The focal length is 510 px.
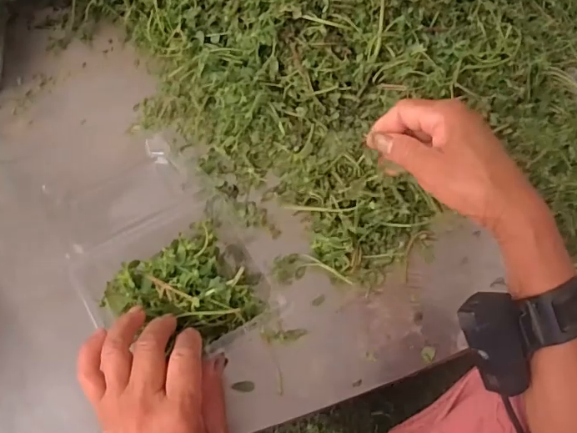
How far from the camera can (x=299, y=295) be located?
416mm

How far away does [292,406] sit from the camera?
1.216ft

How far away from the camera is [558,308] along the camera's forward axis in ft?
0.957

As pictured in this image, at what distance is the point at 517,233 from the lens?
0.997ft

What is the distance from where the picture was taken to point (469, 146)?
31.1 cm

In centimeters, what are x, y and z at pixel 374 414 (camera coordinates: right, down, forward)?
(18.5, 42.1, 102.7)

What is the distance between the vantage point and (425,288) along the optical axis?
0.430 m

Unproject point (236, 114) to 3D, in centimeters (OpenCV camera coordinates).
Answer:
(-5.2, -10.1, 50.3)

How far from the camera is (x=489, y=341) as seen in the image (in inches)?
11.97

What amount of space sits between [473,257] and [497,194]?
0.511ft

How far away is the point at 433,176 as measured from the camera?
326mm

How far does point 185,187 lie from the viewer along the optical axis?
465 mm

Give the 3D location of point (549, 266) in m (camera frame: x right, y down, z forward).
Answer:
(0.166, 0.029, 0.296)
